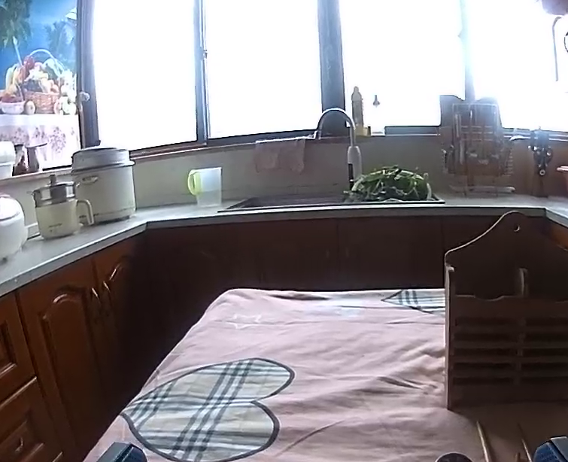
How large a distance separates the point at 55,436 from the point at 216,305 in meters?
0.716

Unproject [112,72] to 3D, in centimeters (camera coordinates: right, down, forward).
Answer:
(-97.1, -91.4, 240.0)

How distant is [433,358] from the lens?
0.507 metres

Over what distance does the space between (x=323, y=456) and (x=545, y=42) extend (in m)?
2.166

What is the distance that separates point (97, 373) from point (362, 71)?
5.758ft

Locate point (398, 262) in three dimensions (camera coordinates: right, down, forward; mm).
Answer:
(381, 100, 1521)

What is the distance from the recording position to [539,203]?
1.464 m

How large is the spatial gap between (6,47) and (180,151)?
40.71 inches

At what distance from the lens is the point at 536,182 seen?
170.9 centimetres

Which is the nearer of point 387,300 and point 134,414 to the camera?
point 134,414

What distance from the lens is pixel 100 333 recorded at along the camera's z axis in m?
1.347

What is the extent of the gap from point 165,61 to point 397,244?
1630 millimetres

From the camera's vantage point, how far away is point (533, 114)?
6.519 feet

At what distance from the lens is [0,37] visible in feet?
5.495

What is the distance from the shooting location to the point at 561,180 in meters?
1.726

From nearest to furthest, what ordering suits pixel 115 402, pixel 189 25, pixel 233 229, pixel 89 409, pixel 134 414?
pixel 134 414 → pixel 89 409 → pixel 115 402 → pixel 233 229 → pixel 189 25

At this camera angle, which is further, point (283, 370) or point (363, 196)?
point (363, 196)

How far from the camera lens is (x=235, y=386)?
483 millimetres

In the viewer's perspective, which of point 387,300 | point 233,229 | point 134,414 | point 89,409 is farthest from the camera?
point 233,229

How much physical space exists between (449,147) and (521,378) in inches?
60.07

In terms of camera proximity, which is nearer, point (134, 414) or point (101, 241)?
point (134, 414)

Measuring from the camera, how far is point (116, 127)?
2.446 metres

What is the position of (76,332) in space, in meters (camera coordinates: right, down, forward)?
(-0.605, 0.268, 1.226)
